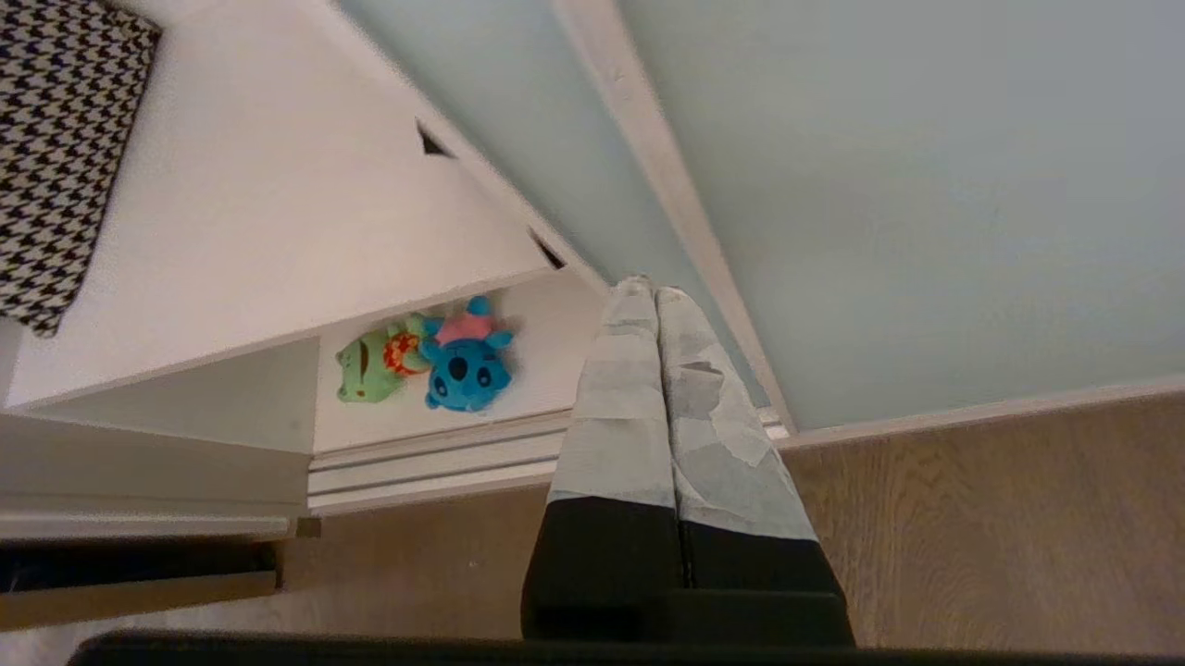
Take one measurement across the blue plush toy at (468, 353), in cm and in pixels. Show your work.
Physical span ≈ 13.0 cm
Endpoints: (422, 353), (498, 353)
Span in pixels = 498 − 422 = 76 px
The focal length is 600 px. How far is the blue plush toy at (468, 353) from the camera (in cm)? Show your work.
Depth = focal length × physical span ÷ span in pixels = 600 × 13.0 ÷ 76 = 102.6 cm
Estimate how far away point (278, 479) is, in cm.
103.8
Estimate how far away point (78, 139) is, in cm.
68.3
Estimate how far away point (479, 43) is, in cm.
18.2
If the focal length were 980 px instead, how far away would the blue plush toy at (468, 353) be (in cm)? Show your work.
Depth = focal length × physical span ÷ span in pixels = 980 × 13.0 ÷ 76 = 167.6 cm
